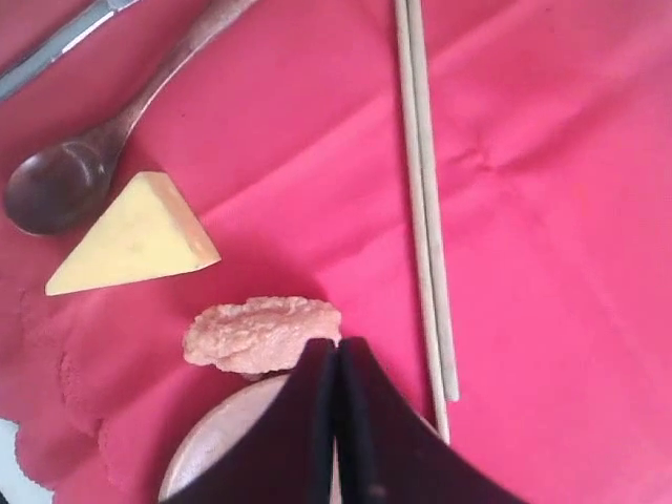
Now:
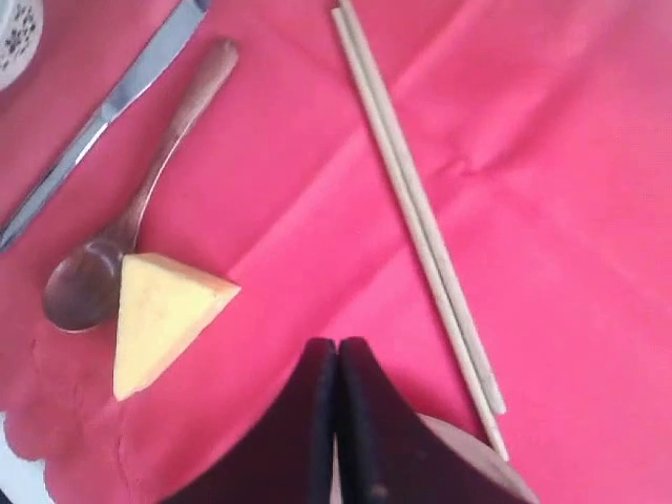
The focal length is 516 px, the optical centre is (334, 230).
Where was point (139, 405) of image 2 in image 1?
[93, 324]
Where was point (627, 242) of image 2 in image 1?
[611, 270]
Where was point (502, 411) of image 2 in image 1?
[455, 398]
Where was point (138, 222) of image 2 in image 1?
[127, 133]
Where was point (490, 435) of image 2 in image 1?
[439, 418]
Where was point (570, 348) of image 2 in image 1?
[533, 356]
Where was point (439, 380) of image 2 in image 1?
[404, 360]
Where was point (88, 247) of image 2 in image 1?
[65, 147]
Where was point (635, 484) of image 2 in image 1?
[557, 488]
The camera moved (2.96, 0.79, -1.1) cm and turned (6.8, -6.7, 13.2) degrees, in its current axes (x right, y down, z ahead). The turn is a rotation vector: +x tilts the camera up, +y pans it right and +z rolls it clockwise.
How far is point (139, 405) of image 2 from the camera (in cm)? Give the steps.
Same point in image 1: (93, 324)
Lens distortion: small
Without the rotation = (93, 324) rotated by (-6.8, 6.7, -13.2) degrees = (190, 429)
Parallax in x = 190 − 139 = 51 px
Pixels from centre = 190 − 334 = -144 px
Depth = (focal length × move right − pixels from centre × move ahead) / parallax = (516 × 2.96 − (-144) × (-1.1)) / 51 = (1527.36 − 158.4) / 51 = 1368.96 / 51 = 26.8 cm
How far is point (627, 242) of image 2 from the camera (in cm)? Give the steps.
Same point in image 1: (611, 270)
Lens distortion: small
Without the rotation = (611, 270) rotated by (-6.8, 6.7, -13.2) degrees = (706, 260)
Parallax in x = 706 − 627 = 79 px
Pixels from centre = 706 − 334 = 372 px
Depth = (focal length × move right − pixels from centre × move ahead) / parallax = (516 × 2.96 − 372 × (-1.1)) / 79 = (1527.36 − (-409.2)) / 79 = 1936.56 / 79 = 24.5 cm
